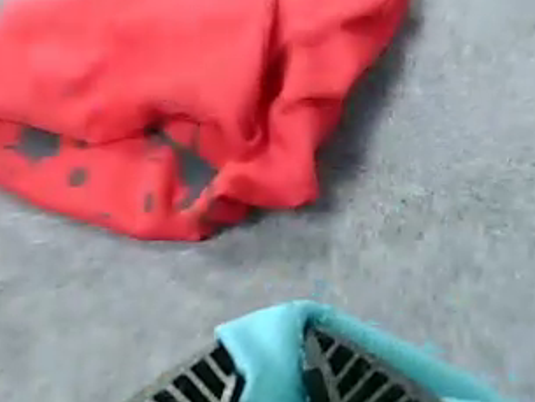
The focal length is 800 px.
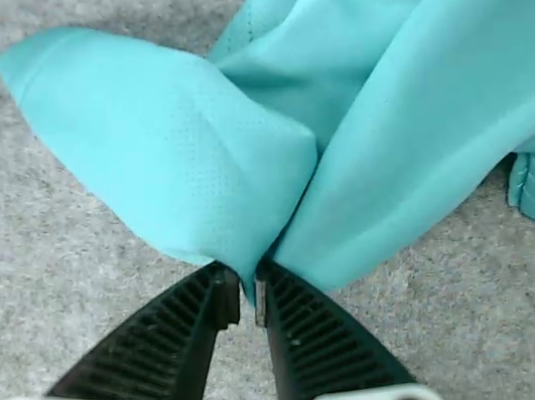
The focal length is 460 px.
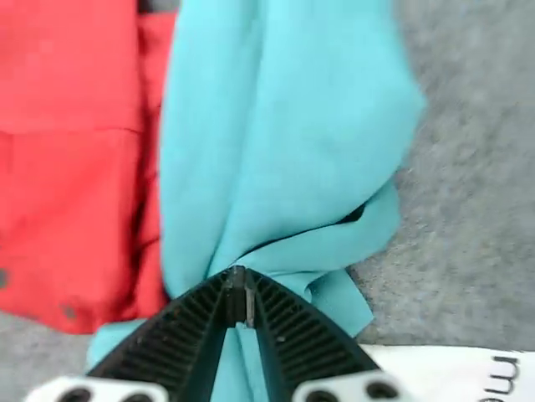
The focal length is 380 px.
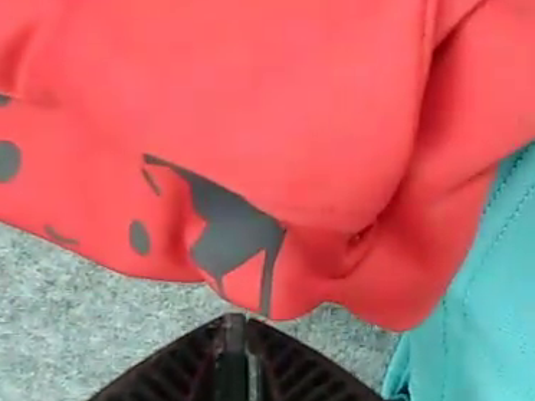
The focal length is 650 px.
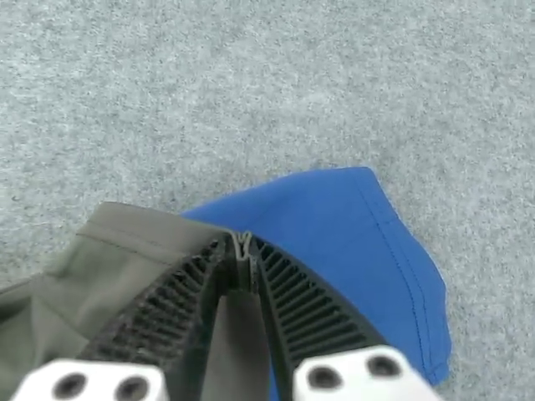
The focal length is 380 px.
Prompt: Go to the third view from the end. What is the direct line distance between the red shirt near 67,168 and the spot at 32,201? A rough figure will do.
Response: 1 in

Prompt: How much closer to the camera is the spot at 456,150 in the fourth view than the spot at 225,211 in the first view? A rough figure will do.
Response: 8 in

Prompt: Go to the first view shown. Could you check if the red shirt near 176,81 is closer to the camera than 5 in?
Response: no

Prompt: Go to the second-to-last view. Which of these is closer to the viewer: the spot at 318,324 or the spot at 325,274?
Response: the spot at 325,274

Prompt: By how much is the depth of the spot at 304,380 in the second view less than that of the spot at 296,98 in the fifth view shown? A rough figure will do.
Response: 8 in

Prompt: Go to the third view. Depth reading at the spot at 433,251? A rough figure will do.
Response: 7 in

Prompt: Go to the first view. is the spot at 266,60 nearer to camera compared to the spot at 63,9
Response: yes

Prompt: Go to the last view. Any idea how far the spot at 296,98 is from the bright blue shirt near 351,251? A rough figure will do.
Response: 5 in

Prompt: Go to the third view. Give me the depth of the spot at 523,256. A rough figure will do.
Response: 7 in

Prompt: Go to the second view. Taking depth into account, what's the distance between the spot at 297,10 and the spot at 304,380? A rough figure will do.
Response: 4 in

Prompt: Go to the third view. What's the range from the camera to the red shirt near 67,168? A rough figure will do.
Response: 7 in

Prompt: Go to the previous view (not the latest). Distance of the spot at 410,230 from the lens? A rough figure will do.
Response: 5 in

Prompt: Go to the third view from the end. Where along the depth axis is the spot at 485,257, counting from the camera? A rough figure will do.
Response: 7 in

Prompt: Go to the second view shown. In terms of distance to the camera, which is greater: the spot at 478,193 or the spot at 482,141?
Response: the spot at 478,193

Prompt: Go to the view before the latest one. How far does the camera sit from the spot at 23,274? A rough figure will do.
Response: 7 in

